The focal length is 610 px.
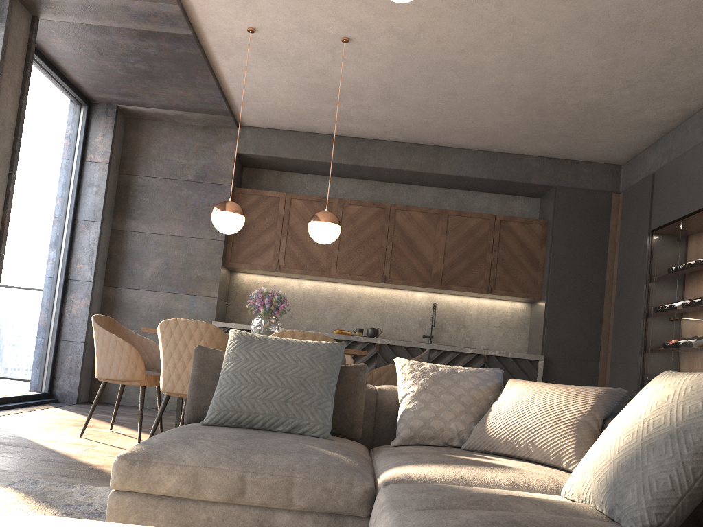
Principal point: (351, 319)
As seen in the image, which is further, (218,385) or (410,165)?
(410,165)

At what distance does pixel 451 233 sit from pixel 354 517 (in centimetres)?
495

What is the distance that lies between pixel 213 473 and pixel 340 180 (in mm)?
5397

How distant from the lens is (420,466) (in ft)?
6.74

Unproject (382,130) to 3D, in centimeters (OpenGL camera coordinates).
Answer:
(32, 192, -617)

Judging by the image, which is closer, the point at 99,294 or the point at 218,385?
the point at 218,385

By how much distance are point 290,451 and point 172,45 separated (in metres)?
3.94

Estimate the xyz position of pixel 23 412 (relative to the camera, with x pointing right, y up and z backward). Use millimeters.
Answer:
(-2675, -759, -4948)

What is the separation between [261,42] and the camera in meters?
4.67

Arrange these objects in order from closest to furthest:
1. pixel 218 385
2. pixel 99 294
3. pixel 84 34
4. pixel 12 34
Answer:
pixel 218 385 < pixel 12 34 < pixel 84 34 < pixel 99 294

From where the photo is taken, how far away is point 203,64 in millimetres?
5016

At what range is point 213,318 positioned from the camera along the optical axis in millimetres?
6281

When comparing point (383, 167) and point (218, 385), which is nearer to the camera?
point (218, 385)

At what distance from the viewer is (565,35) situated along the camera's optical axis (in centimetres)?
414

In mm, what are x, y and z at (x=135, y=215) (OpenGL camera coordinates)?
(-2262, 1082, -6351)

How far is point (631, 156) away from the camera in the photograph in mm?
6147

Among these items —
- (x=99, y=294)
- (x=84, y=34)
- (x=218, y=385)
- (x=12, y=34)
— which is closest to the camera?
(x=218, y=385)

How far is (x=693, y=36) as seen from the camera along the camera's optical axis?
157 inches

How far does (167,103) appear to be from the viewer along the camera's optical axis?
234 inches

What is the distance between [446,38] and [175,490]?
3733mm

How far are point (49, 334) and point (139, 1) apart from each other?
10.5 feet

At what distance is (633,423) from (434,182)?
548cm

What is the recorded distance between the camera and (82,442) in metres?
3.87
